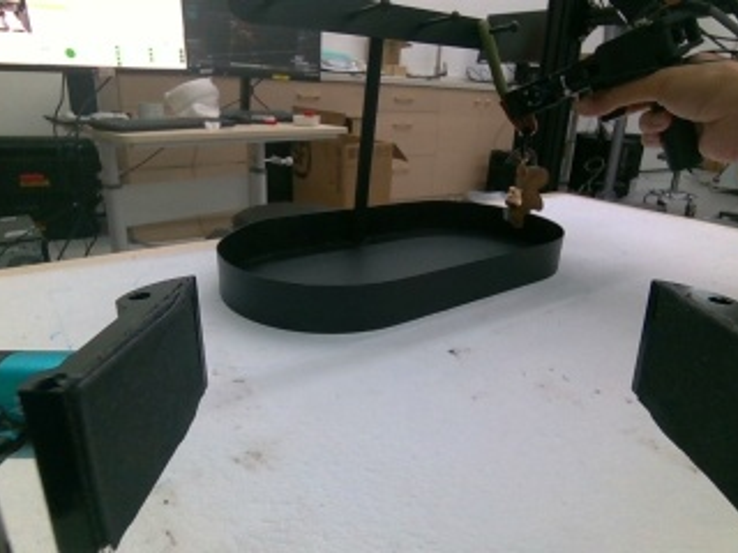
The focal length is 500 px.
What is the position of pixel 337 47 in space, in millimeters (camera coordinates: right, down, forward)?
(-151, -1118, 2419)

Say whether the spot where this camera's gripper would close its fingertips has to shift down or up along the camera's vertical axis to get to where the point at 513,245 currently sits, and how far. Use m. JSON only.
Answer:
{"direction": "up", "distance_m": 0.035}

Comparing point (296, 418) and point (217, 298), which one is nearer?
point (296, 418)

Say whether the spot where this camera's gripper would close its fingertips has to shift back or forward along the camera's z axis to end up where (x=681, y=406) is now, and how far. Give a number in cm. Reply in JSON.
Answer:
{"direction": "back", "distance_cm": 3.0}

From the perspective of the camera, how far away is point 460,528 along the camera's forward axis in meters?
0.158

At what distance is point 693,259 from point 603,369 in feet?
0.983

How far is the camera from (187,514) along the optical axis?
156 mm

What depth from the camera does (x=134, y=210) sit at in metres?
1.799

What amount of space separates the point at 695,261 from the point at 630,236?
9.0 centimetres

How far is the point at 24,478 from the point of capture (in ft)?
0.545

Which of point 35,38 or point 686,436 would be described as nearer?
point 686,436

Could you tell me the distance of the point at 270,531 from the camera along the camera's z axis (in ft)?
0.499

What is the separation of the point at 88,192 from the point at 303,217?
6.820 ft

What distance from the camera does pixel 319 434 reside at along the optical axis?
0.198 m

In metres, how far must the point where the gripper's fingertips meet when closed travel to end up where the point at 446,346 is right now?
0.170

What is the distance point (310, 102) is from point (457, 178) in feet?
3.530

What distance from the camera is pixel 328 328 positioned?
11.13 inches

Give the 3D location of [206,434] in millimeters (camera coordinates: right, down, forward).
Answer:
(-63, 62, 194)

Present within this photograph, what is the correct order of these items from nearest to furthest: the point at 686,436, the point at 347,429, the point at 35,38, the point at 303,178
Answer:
the point at 686,436, the point at 347,429, the point at 35,38, the point at 303,178

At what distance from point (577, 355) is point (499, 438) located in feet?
0.319

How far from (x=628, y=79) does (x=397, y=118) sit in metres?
2.339

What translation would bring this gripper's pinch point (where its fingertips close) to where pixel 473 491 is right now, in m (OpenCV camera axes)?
(0.026, 0.069, 0.061)

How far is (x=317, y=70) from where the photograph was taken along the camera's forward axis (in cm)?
200.5

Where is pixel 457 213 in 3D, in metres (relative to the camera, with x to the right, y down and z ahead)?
(0.089, -0.064, 0.501)

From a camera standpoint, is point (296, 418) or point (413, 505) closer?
point (413, 505)

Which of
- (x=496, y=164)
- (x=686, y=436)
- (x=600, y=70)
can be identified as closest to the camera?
(x=686, y=436)

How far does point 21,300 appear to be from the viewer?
1.002 feet
